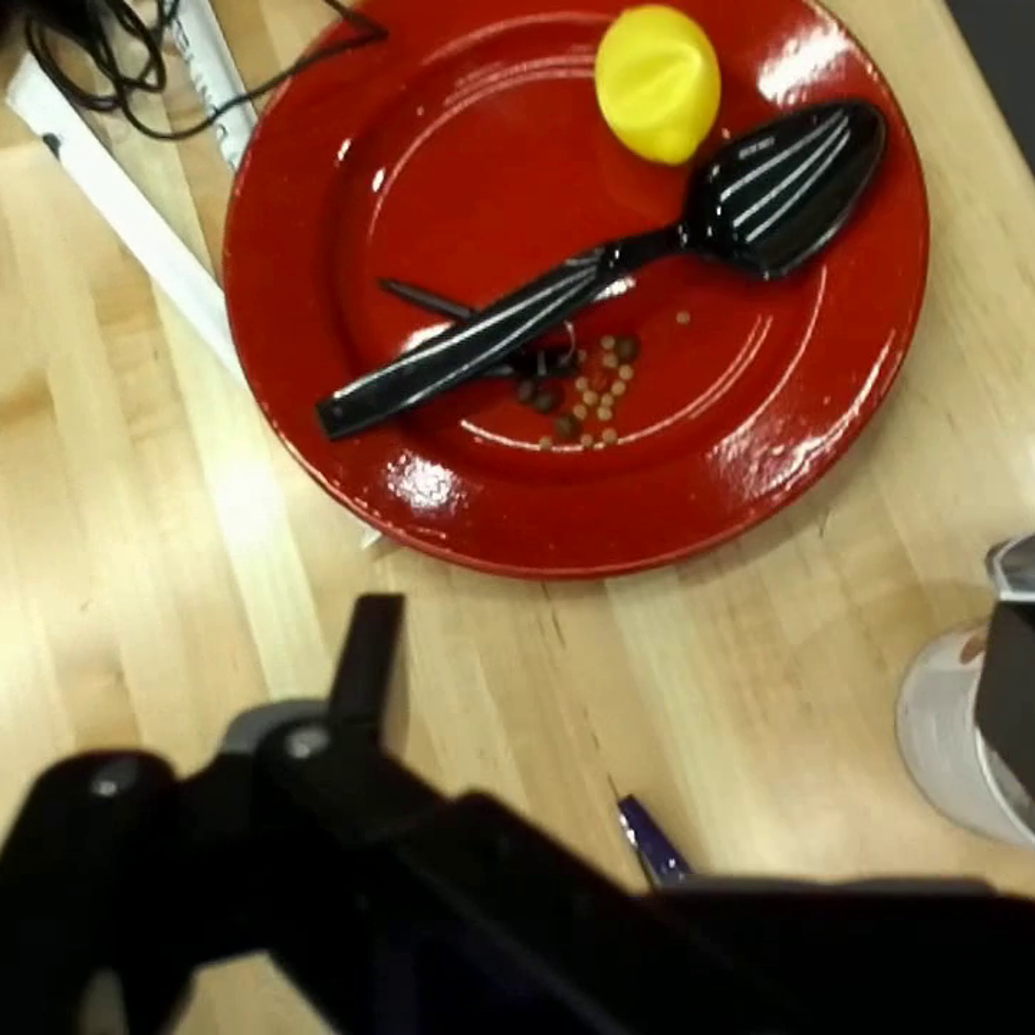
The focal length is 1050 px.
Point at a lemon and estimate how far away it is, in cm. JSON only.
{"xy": [657, 85], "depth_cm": 39.2}
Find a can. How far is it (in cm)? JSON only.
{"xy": [942, 741], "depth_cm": 32.7}
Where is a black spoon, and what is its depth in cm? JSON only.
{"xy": [588, 275], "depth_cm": 38.9}
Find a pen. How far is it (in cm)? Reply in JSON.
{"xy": [650, 840], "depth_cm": 37.0}
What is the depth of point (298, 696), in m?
0.400
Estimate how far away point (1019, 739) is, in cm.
14.9
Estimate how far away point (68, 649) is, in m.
0.414
